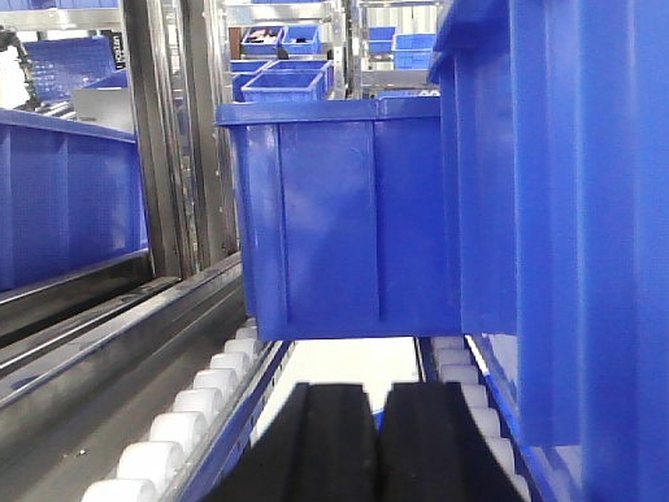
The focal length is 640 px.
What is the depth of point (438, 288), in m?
0.48
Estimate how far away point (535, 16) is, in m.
0.20
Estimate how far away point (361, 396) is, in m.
0.11
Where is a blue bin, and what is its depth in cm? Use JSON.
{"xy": [342, 189], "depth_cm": 46.5}
